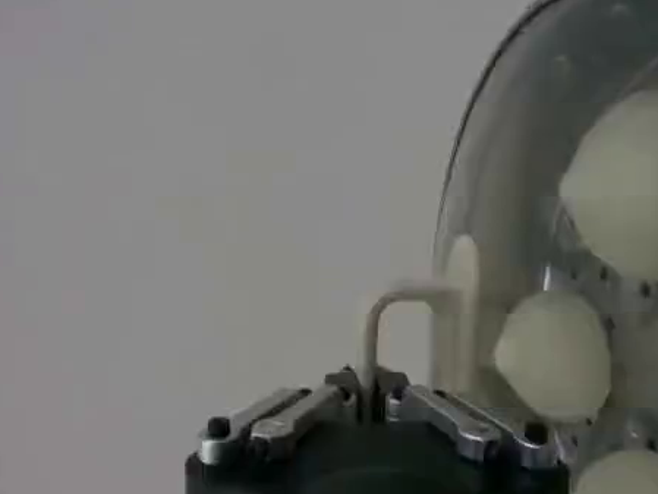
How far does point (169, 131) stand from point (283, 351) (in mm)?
253

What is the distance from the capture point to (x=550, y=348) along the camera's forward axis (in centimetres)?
24.9

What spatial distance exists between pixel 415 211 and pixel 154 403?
34.0 cm

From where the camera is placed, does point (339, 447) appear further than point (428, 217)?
No

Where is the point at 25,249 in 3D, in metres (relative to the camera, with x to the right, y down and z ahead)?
(-0.307, 0.003, 0.494)

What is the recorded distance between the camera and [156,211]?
1.624 ft

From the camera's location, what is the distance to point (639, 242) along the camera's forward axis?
0.172 m

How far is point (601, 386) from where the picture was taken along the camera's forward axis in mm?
239

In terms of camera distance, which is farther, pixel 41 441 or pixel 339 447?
pixel 41 441

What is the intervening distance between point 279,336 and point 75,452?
0.248m

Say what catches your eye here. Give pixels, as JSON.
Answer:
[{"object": "cover", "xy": [519, 176]}]

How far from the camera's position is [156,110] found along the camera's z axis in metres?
0.490

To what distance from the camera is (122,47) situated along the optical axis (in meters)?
0.486

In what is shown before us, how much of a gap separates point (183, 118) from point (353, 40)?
0.617 ft

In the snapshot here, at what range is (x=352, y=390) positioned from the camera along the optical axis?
175mm

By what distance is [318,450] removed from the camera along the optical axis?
0.410 ft

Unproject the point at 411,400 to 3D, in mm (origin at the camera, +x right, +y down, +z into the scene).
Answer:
(27, 50, 156)
